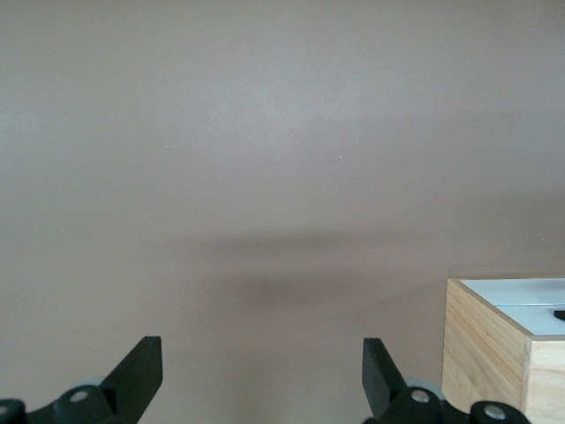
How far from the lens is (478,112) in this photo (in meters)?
0.515

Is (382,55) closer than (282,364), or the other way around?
(382,55)

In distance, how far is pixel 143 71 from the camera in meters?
0.510

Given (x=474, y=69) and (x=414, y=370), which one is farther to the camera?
(x=414, y=370)

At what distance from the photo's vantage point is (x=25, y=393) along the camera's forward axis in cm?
59.2

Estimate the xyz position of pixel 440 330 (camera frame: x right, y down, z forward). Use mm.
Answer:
(259, 192, 568)

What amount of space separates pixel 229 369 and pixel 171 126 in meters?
0.409

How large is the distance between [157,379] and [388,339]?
0.500 meters

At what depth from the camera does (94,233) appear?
0.549 meters

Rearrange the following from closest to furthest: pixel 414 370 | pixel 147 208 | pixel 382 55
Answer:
pixel 382 55
pixel 147 208
pixel 414 370

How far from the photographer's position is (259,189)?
1.755 feet

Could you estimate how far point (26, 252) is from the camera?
1.818 ft

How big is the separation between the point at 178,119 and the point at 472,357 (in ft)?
1.809

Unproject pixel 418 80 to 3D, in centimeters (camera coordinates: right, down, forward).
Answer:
(19.8, -20.2, 50.8)

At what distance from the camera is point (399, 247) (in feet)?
1.800

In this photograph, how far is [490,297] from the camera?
478mm

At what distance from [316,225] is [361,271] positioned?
0.347 feet

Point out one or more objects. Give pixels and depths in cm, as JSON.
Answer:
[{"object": "box", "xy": [490, 344], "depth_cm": 43.6}]
